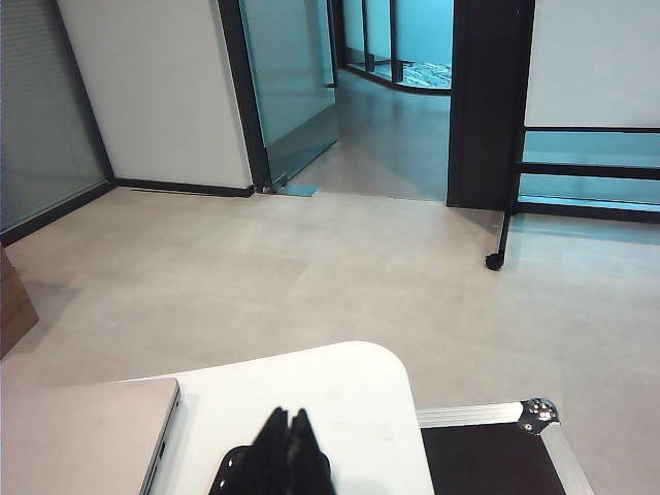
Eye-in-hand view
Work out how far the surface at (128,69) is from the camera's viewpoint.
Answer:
2.50 m
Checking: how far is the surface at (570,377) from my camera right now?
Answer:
1.28 m
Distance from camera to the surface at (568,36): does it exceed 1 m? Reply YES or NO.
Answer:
YES
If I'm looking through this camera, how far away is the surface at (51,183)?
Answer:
2.57 m
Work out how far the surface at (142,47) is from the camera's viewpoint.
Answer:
2.40 m
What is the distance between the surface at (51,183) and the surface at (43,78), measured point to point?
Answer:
0.54 m
